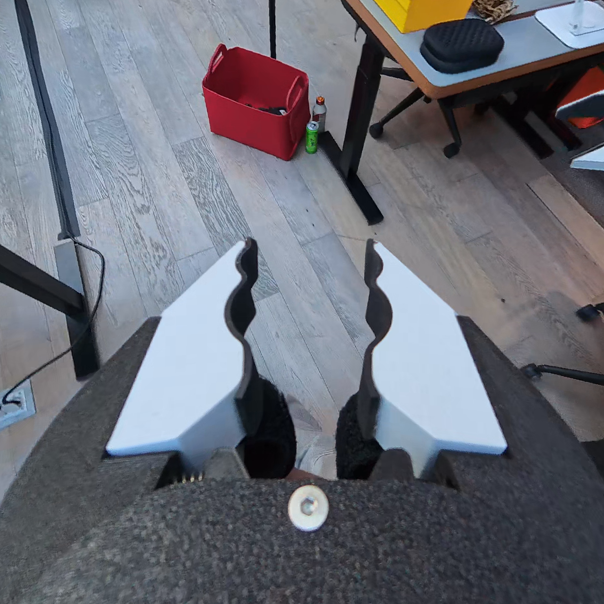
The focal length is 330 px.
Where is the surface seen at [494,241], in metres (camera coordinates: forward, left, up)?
(1.429, -0.866, 0.285)

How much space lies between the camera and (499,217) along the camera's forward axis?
147.1 cm

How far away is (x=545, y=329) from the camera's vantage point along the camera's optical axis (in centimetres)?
130.1

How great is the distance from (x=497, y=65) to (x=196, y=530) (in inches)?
40.72

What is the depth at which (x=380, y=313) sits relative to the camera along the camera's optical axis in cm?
10.0

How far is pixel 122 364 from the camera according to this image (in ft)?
0.262

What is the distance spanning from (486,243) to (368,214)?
21.59 inches

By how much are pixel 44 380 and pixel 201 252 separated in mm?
696

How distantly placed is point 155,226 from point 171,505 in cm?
152.6

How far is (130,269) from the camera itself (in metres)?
1.341

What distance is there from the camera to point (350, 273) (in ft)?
4.464

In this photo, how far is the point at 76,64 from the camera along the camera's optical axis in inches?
67.26

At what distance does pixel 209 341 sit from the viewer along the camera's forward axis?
8.7 cm

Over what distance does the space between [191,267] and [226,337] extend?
1.343m

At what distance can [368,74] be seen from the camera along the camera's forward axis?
39.73 inches

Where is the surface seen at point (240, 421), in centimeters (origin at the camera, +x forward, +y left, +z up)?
(7.3, 1.3, -2.5)

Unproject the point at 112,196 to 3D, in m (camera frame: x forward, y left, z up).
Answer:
(1.450, 0.834, 0.478)

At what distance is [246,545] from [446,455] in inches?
1.49
